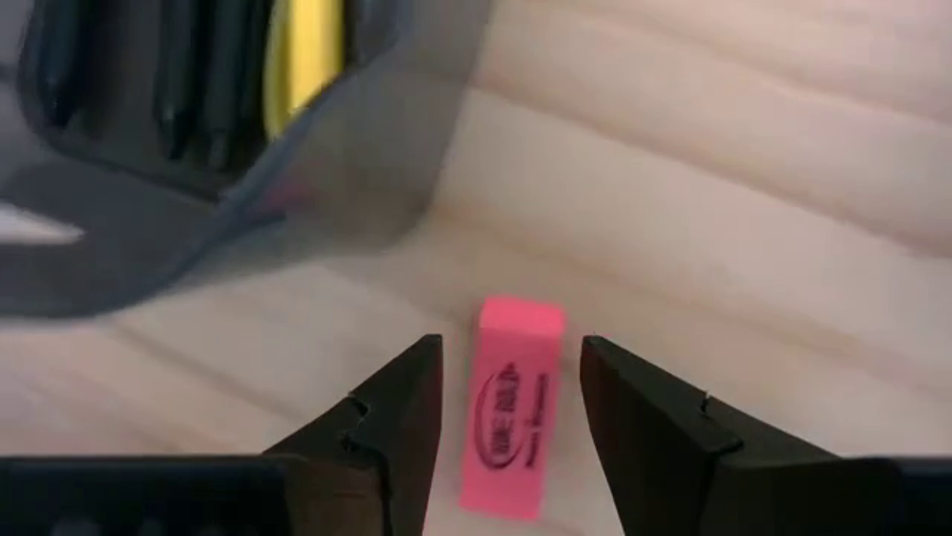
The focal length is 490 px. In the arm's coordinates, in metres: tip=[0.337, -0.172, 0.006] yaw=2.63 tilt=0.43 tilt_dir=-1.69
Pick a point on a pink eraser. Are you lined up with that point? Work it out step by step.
Pink eraser: at (513, 381)
Spot straight below the gripper: (517, 353)
Error right in the picture: about -0.001 m
Error up in the picture: about -0.006 m
Picture right, in the arm's axes = (cos(yaw), sin(yaw)) = (cos(2.63), sin(2.63)) = (-0.872, 0.490)
Picture up, in the arm's axes = (-sin(yaw), cos(yaw)) = (-0.490, -0.872)
Move = error right * picture right + error up * picture up = -0.001 * (-0.872, 0.490) + (-0.006) * (-0.490, -0.872) = (0.004, 0.005) m
Goal = tip + move = (0.337, -0.172) + (0.004, 0.005) = (0.341, -0.167) m
Distance to move = sqrt(0.004^2 + 0.005^2) = 0.006 m
Lined up (within 0.02 m)? 0.006 < 0.02, so yes
